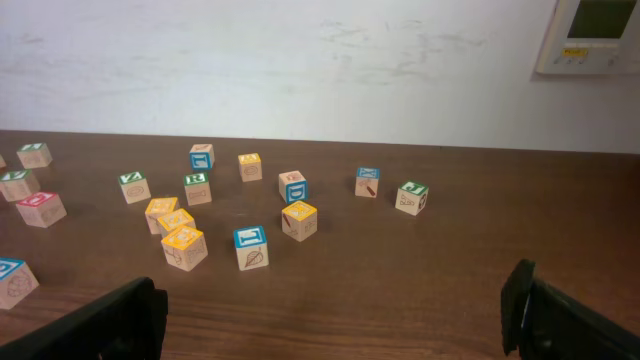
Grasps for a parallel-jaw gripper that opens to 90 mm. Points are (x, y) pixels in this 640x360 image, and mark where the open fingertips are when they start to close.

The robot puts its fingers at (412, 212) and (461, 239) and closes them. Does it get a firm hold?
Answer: No

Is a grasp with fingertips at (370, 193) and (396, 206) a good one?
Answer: No

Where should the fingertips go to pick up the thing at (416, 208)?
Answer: [[393, 196], [429, 211]]

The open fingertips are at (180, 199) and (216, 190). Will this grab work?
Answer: Yes

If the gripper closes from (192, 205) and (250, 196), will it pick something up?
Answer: No

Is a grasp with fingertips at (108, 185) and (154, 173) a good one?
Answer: No

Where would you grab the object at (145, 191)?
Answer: [[111, 199], [160, 186]]

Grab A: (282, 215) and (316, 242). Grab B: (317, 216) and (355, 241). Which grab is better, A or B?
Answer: A

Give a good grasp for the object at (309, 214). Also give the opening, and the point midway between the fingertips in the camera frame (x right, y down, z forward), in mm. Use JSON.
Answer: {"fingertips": [[273, 234], [322, 218]], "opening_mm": 64, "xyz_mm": [-22, 56, 386]}

